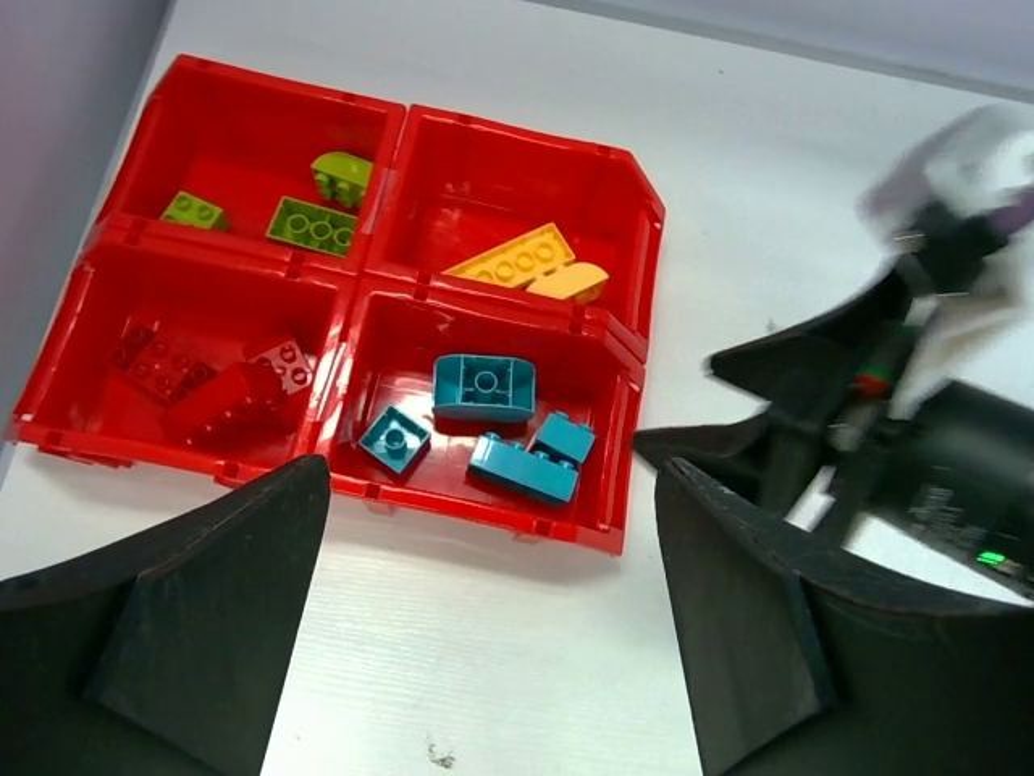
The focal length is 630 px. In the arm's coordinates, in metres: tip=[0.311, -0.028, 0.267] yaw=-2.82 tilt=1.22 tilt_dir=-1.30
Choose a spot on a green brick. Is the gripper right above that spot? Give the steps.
Green brick: at (191, 210)
Going straight down, the gripper lands at: (448, 558)
Error right in the image ≈ -0.176 m
Error up in the image ≈ 0.213 m
Image right, in the arm's axes = (cos(yaw), sin(yaw)) = (cos(-2.82), sin(-2.82)) = (-0.949, -0.316)
Image up, in the arm's axes = (-sin(yaw), cos(yaw)) = (0.316, -0.949)
Move = error right * image right + error up * image up = -0.176 * (-0.949, -0.316) + 0.213 * (0.316, -0.949) = (0.234, -0.147) m
Goal = tip + move = (0.311, -0.028) + (0.234, -0.147) = (0.545, -0.175) m
Distance to move = sqrt(0.234^2 + (-0.147)^2) = 0.276 m
Lined up (within 0.02 m)? 0.276 >= 0.02, so no
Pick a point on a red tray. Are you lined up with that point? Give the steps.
Red tray: at (231, 136)
Going straight down, the gripper lands at: (448, 558)
Error right in the image ≈ -0.157 m
Error up in the image ≈ 0.269 m
Image right, in the arm's axes = (cos(yaw), sin(yaw)) = (cos(-2.82), sin(-2.82)) = (-0.949, -0.316)
Image up, in the arm's axes = (-sin(yaw), cos(yaw)) = (0.316, -0.949)
Move = error right * image right + error up * image up = -0.157 * (-0.949, -0.316) + 0.269 * (0.316, -0.949) = (0.234, -0.206) m
Goal = tip + move = (0.311, -0.028) + (0.234, -0.206) = (0.545, -0.234) m
Distance to move = sqrt(0.234^2 + (-0.206)^2) = 0.312 m
Lined up (within 0.02 m)? 0.312 >= 0.02, so no
